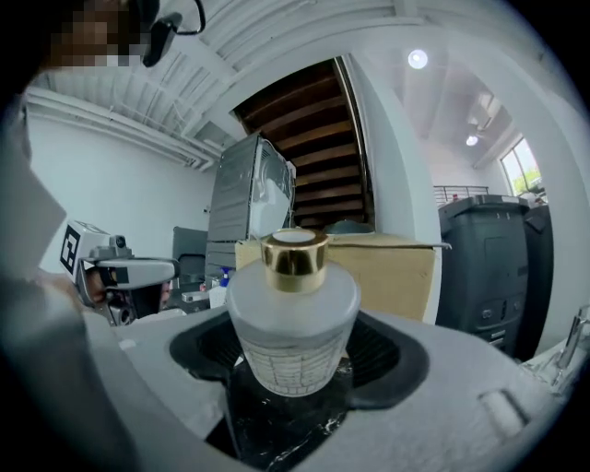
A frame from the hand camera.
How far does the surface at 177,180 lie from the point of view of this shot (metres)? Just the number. 1.78
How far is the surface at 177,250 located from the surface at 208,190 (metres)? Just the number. 1.23
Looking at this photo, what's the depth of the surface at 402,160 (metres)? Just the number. 0.42
